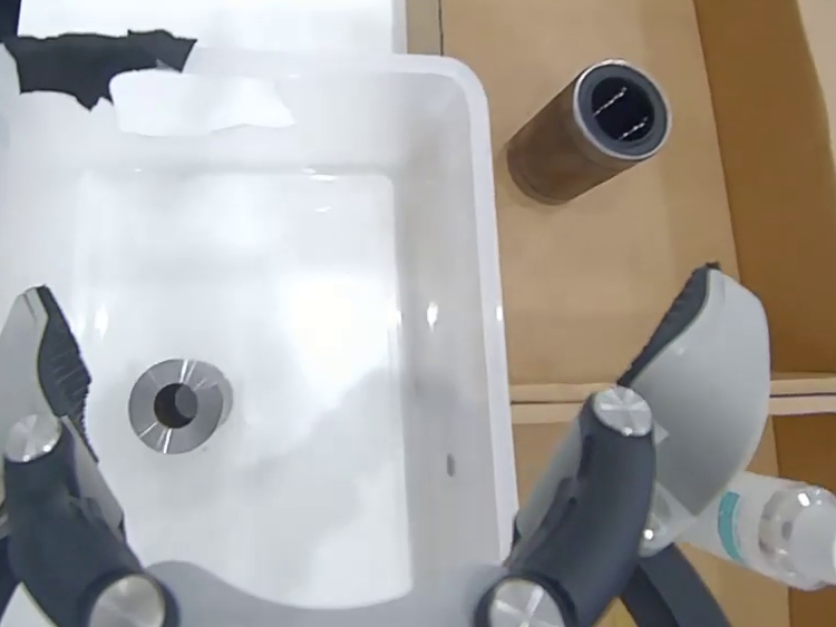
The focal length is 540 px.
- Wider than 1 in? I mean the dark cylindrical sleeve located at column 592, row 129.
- Yes
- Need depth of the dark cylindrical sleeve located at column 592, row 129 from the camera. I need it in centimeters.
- 24.1 cm
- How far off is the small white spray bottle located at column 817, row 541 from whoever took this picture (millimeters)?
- 178 mm
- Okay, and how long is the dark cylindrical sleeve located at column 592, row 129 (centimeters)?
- 8.4 cm
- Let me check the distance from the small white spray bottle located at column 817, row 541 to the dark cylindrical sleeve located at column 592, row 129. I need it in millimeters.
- 182 mm
